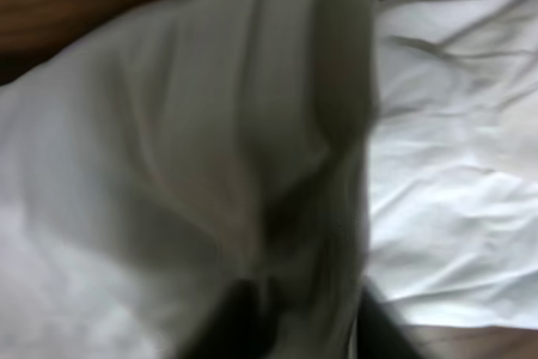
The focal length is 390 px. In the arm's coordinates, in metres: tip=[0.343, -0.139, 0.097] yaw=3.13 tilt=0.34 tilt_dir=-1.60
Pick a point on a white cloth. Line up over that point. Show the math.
White cloth: at (521, 169)
Where the gripper would land: (291, 211)
Error right in the image ≈ 0.118 m
Error up in the image ≈ 0.017 m
Image right, in the arm's axes = (cos(yaw), sin(yaw)) = (cos(3.13), sin(3.13)) = (-1.000, 0.012)
Image up, in the arm's axes = (-sin(yaw), cos(yaw)) = (-0.012, -1.000)
Move = error right * image right + error up * image up = 0.118 * (-1.000, 0.012) + 0.017 * (-0.012, -1.000) = (-0.118, -0.016) m
New position = tip + move = (0.343, -0.139) + (-0.118, -0.016) = (0.225, -0.155) m
Length of the move = sqrt((-0.118)^2 + (-0.016)^2) = 0.119 m
Lined up before moving (within 0.02 m)? 0.119 >= 0.02, so no
